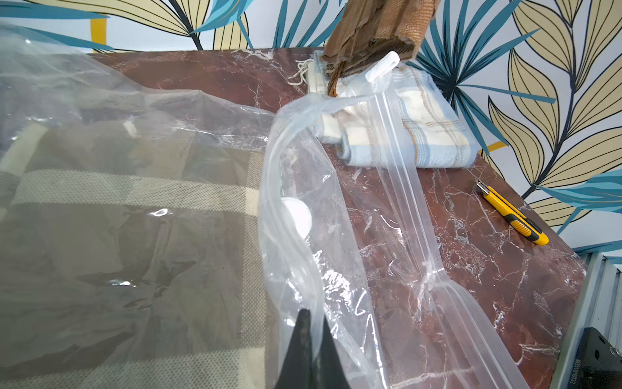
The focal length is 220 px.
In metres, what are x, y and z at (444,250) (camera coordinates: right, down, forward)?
(0.216, 0.085, 0.350)

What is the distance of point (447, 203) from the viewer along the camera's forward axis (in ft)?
1.33

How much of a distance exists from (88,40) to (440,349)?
2.163 feet

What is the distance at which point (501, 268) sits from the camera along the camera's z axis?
0.37m

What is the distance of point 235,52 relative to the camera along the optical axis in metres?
0.44

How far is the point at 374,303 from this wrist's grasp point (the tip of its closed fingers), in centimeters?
21.0

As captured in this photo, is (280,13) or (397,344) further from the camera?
(280,13)

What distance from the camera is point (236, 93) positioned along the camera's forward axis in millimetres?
386

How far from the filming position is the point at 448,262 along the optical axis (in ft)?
1.11

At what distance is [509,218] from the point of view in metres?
0.42

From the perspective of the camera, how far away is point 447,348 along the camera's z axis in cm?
27.2

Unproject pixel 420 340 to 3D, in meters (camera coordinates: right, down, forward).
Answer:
(0.134, 0.169, 0.267)

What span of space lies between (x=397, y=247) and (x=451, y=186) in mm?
204

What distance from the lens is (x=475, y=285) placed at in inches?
13.12

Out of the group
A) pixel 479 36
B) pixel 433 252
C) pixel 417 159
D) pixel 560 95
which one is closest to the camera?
pixel 433 252

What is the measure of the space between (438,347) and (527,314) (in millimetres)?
188

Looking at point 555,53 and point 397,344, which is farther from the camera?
point 555,53

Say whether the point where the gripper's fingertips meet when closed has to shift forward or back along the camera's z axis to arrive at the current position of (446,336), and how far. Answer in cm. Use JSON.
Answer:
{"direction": "forward", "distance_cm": 18.4}

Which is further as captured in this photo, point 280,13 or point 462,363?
point 280,13

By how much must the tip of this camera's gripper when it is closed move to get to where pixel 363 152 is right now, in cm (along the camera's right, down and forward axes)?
(8.9, -11.6, 27.0)

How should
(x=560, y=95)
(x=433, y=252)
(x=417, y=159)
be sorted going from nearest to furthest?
1. (x=433, y=252)
2. (x=417, y=159)
3. (x=560, y=95)

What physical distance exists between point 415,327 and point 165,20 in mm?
594

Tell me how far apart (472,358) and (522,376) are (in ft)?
0.25

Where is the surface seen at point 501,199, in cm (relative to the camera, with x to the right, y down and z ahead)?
(38.1, 1.1, 43.5)

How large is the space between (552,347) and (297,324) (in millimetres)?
460

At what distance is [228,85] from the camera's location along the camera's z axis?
15.34 inches

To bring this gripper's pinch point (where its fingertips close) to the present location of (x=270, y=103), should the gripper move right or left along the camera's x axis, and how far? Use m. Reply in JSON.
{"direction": "left", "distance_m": 0.074}
